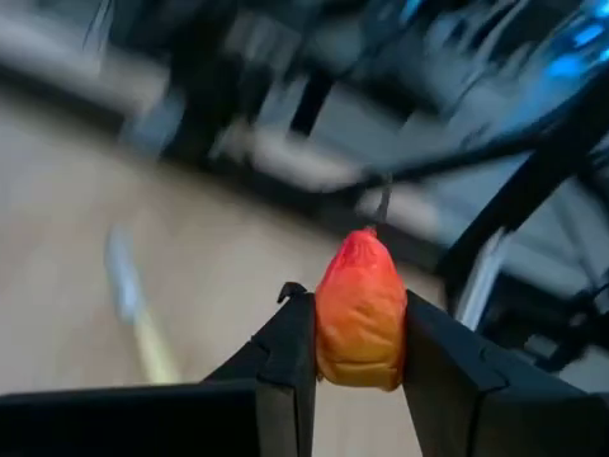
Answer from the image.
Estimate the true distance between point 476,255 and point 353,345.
Approx. 0.470 meters

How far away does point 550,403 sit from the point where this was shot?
Approx. 0.044 meters

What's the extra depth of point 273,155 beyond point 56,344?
Approx. 0.285 meters

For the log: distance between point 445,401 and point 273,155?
Approx. 0.556 meters

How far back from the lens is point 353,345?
Approx. 0.087 meters

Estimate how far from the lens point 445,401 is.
Approx. 0.072 meters

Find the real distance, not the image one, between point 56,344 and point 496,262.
Approx. 0.455 meters

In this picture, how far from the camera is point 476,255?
Approx. 0.509 meters

